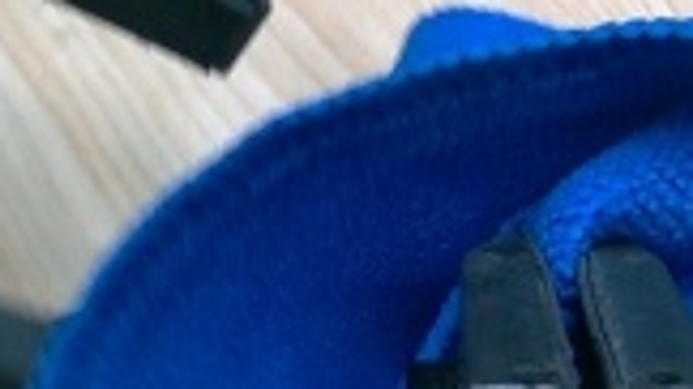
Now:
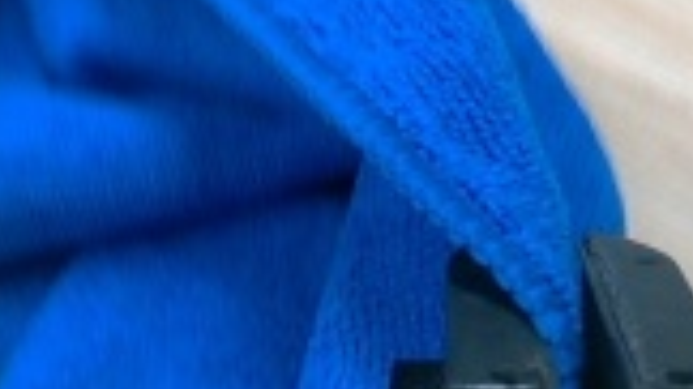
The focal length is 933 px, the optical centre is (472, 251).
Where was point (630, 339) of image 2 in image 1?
on the gripper
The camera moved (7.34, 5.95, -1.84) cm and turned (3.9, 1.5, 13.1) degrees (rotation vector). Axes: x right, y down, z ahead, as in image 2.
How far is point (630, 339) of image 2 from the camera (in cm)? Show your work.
Same point in image 1: it moves with the camera, so can't triangulate
Depth by eye ≈ 8.5 cm
